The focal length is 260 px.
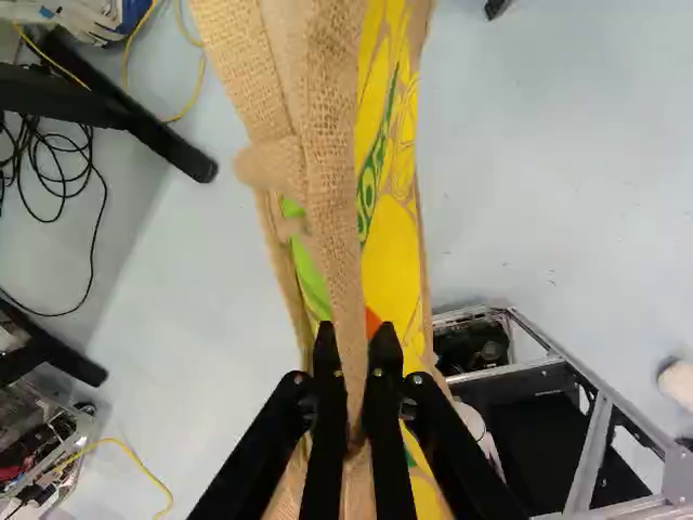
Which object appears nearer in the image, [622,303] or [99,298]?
[622,303]

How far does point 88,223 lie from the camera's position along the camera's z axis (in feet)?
2.560

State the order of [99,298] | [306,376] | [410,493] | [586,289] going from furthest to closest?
1. [99,298]
2. [586,289]
3. [306,376]
4. [410,493]

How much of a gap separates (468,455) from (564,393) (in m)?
0.531

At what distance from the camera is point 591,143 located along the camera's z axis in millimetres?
644

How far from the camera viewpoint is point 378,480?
8.5 cm

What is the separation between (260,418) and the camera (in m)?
0.105

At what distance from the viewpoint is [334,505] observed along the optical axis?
0.079 m

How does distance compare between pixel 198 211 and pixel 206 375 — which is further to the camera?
pixel 206 375

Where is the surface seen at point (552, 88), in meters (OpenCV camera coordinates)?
(0.477, -0.441, 0.616)

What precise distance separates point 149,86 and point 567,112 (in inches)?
41.97

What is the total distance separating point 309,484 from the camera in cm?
8.4

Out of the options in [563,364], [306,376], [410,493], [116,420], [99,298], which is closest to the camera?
[410,493]

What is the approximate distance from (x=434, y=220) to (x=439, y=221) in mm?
12

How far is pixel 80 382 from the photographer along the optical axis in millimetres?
964

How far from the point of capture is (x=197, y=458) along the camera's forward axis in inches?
41.03

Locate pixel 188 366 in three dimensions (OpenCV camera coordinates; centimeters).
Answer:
(-59.1, 34.1, 91.0)

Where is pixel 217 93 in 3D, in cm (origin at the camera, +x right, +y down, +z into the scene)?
(-35.9, -45.6, 66.2)

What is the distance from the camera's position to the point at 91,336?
900mm

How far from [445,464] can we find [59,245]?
4.028ft

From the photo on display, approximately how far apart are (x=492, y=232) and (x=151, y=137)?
92.8cm

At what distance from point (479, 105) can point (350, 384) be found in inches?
29.79

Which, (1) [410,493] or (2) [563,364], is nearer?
(1) [410,493]
